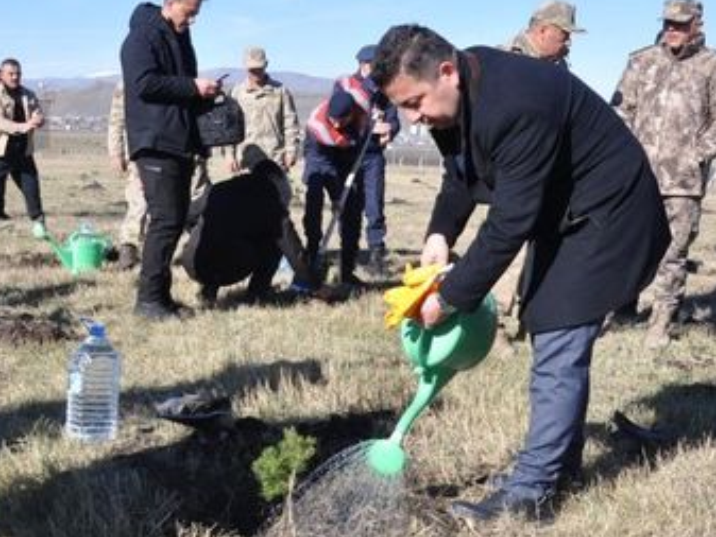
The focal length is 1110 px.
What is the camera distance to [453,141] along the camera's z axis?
4.01 meters

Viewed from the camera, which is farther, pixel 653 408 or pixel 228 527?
pixel 653 408

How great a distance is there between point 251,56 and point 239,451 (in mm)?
6508

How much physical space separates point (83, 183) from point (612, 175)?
2424cm

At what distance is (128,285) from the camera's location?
899 centimetres

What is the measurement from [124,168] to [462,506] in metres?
7.24

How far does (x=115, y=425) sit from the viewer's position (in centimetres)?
484

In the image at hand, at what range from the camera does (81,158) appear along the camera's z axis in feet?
153

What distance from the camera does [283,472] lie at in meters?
3.96

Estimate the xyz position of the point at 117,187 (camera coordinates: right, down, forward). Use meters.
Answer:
(-5.80, -1.95, 26.57)

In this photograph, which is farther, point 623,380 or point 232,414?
point 623,380

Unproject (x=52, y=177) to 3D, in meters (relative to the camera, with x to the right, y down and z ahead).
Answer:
(-8.32, -2.49, 29.79)

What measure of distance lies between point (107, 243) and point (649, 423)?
20.6 ft

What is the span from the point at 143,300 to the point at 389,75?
439 centimetres

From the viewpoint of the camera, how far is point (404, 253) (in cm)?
1330

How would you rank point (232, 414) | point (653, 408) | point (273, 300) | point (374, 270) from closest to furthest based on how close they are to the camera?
point (232, 414) < point (653, 408) < point (273, 300) < point (374, 270)

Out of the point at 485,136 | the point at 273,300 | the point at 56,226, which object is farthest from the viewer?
the point at 56,226

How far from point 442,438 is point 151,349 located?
7.74 feet

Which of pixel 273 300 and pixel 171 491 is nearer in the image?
pixel 171 491

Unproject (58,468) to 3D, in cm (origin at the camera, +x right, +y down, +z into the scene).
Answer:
(-115, 77, 421)

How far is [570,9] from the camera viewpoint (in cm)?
693

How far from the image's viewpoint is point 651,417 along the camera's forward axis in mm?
5593

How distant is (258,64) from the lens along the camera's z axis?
10.4m
